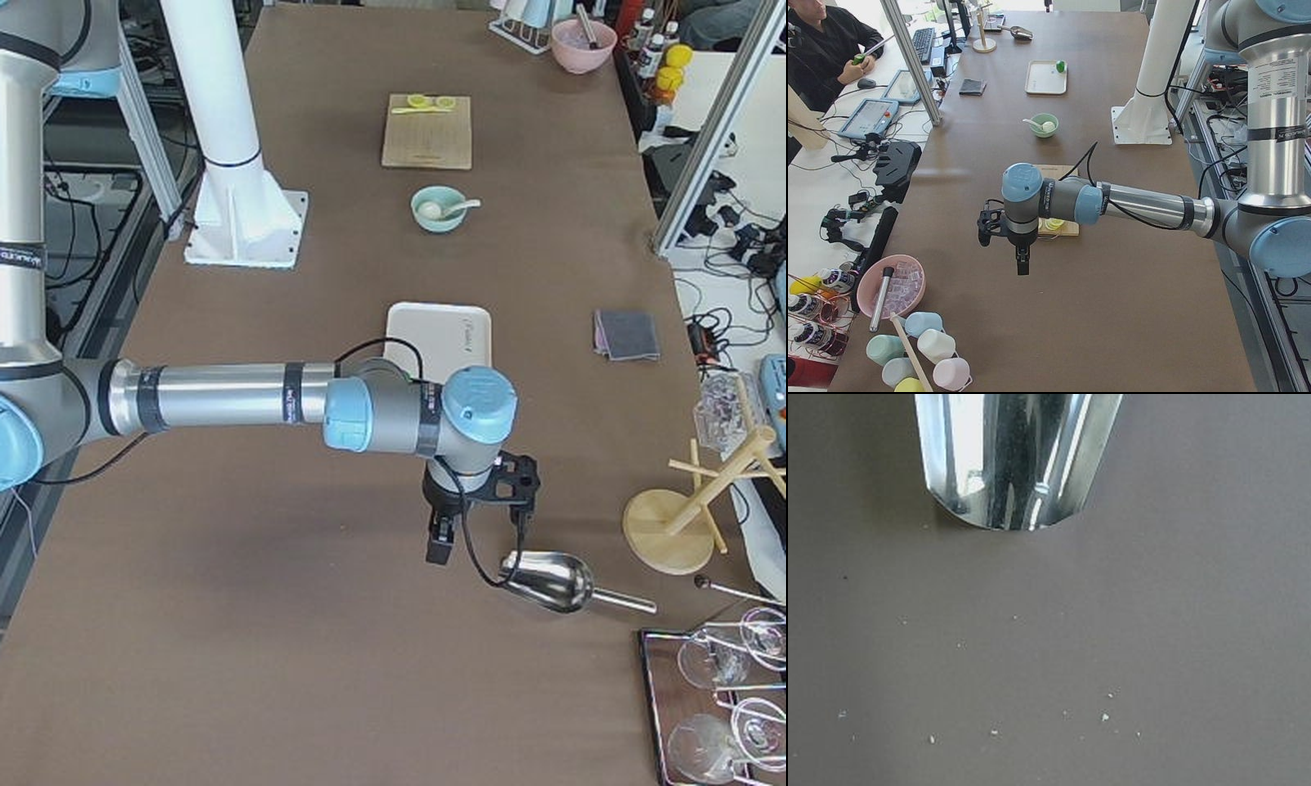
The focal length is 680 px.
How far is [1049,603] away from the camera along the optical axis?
317 mm

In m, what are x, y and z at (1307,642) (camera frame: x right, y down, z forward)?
(0.122, 0.025, 0.329)

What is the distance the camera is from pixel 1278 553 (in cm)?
32.6

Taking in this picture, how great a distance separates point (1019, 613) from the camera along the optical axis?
31.6cm

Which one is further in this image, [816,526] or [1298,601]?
[1298,601]

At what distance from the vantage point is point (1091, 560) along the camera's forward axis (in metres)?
0.318

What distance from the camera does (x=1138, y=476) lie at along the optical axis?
0.319 meters

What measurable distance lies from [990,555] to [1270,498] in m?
0.132

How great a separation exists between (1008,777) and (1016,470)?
0.141 meters

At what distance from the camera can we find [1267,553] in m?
0.326

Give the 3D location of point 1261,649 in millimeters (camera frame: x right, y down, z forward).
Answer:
(100, 28, 327)

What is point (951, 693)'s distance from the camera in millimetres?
314

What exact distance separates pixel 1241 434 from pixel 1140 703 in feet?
0.436

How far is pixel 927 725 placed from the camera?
0.313 meters

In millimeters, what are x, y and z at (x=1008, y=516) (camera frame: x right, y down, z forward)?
(-18, -33, 304)

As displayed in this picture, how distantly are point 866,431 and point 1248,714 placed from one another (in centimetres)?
22.0

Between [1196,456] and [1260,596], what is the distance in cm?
7.1

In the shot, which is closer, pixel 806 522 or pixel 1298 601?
pixel 806 522

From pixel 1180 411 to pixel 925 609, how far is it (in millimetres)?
147

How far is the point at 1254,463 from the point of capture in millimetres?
324
